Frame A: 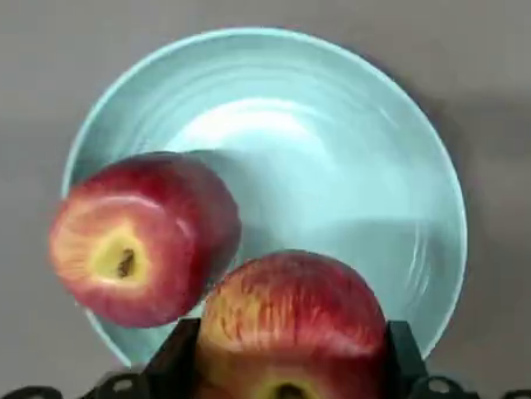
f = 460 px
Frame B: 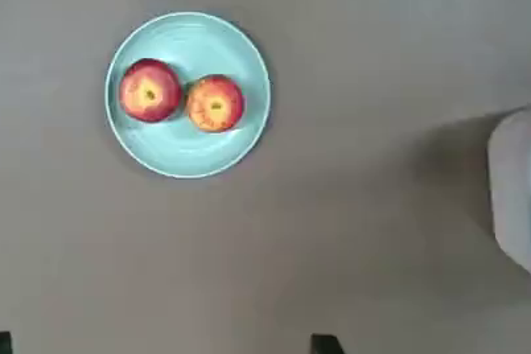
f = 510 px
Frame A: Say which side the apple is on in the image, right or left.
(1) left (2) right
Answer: 1
